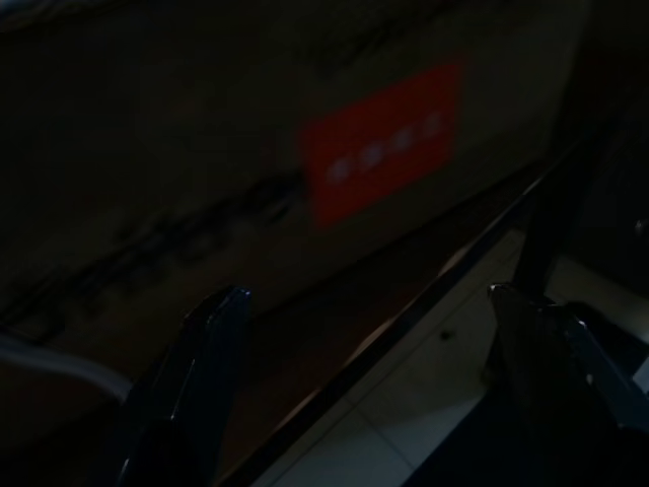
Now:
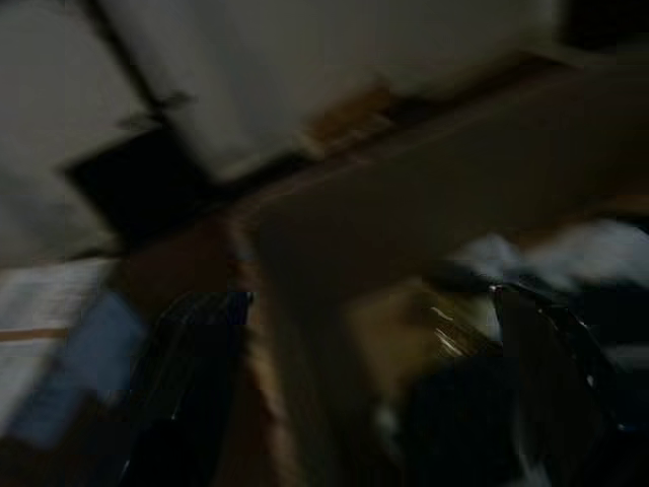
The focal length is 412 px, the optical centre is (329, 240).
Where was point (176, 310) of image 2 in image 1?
on the gripper
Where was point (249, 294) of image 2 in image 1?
on the gripper
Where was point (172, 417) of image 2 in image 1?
on the gripper
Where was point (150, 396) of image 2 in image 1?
on the gripper
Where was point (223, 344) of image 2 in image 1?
on the gripper
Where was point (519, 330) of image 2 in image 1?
on the gripper
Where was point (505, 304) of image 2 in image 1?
on the gripper
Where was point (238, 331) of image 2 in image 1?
on the gripper
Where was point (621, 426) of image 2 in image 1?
on the gripper
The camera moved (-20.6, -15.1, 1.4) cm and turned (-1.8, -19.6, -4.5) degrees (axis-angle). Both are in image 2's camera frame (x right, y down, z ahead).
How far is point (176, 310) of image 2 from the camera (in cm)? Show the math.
Same point in image 1: it moves with the camera, so can't triangulate
Depth ≈ 8.5 cm
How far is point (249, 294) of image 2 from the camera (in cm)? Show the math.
Same point in image 1: it moves with the camera, so can't triangulate
Depth ≈ 9.8 cm
